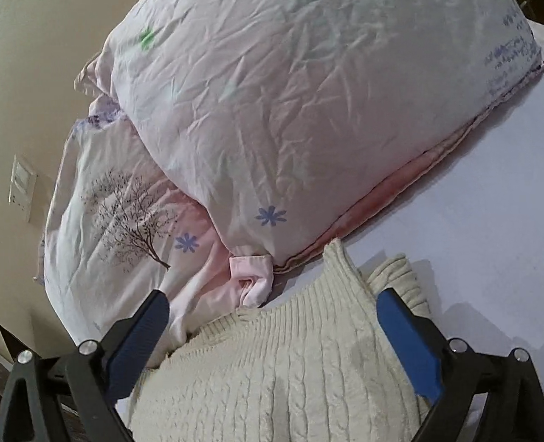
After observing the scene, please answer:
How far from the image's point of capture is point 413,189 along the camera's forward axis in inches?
8.11

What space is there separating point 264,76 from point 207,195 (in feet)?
0.37

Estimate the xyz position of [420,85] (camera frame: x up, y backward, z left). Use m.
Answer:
(0.095, -0.144, -0.104)

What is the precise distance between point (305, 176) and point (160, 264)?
0.670ft

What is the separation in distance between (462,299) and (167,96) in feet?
0.85

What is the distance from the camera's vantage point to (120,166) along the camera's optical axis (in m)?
0.27

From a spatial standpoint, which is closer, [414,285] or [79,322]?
[414,285]

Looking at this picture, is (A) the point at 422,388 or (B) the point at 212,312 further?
(B) the point at 212,312

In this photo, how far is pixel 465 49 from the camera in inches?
4.66

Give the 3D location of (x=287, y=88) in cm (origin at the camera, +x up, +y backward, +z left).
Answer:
(8.9, -15.9, -1.0)

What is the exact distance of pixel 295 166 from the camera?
0.19 metres

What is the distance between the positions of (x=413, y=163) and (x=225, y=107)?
15.7 cm

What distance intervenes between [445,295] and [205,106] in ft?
0.69

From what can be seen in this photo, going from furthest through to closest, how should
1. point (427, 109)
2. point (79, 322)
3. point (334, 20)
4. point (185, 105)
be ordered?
point (79, 322) → point (185, 105) → point (427, 109) → point (334, 20)

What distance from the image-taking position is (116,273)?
292 millimetres

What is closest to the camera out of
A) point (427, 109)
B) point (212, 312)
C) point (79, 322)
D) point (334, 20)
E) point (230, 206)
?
point (334, 20)

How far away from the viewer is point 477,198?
0.14 meters

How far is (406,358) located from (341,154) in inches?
5.78

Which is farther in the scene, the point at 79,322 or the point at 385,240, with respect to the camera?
the point at 79,322

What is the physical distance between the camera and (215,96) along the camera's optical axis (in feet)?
0.57

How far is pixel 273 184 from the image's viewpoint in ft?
0.67

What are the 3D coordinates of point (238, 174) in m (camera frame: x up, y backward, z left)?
(0.037, -0.205, 0.027)

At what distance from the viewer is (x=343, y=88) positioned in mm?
153
